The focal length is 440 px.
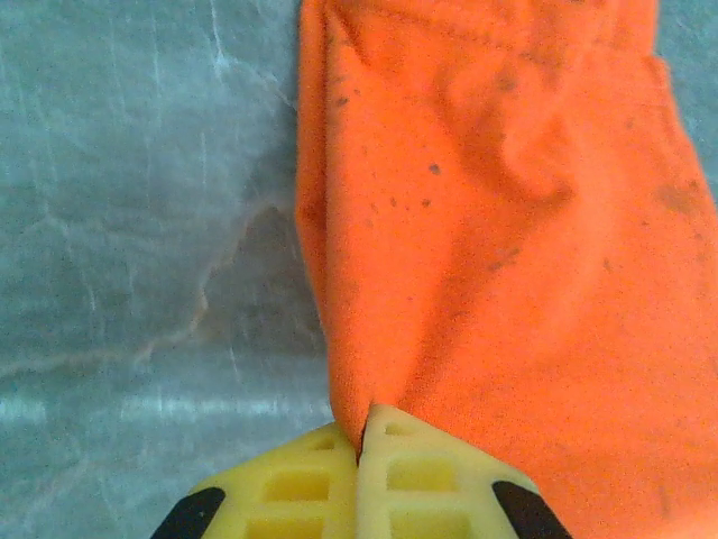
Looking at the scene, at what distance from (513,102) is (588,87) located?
51 mm

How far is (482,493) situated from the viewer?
2.39 inches

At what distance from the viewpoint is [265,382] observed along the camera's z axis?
0.471 ft

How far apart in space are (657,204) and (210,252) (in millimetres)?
213

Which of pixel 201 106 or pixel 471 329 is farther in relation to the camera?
pixel 471 329

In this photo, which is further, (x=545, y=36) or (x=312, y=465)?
(x=545, y=36)

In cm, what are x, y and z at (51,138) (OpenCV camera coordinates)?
(-7.4, -3.2, 10.8)

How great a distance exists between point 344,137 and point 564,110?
0.348 ft

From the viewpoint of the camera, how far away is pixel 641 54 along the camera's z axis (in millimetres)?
204

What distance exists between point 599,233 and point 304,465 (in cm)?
17.6

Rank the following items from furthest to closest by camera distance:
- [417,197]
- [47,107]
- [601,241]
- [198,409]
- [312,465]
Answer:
[601,241], [417,197], [198,409], [47,107], [312,465]

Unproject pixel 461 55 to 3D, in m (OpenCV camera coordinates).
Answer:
(0.039, -0.077, 0.158)

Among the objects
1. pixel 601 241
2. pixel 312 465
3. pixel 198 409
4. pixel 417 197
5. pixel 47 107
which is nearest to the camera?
pixel 312 465

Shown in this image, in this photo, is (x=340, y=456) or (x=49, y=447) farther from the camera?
(x=49, y=447)

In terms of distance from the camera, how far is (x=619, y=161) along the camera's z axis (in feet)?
0.672

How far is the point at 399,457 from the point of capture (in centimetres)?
7.2

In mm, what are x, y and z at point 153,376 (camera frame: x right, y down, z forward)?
(-58, 31, 127)

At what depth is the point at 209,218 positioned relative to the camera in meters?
0.128

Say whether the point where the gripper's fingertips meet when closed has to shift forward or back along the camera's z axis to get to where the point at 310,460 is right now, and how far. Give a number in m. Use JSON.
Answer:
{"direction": "back", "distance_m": 0.022}

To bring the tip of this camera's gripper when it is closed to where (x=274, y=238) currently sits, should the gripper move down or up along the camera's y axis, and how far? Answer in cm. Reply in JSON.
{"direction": "up", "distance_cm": 4.5}

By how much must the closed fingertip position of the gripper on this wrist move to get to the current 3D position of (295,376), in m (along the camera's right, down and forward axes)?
(-0.021, 0.001, 0.055)

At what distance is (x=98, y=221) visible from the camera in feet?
0.377

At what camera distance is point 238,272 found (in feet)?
0.440

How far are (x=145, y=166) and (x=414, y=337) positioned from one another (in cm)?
9.9

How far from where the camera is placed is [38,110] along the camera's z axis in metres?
0.106

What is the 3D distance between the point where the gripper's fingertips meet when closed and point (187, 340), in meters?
0.064

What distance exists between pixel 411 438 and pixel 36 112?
0.113 meters
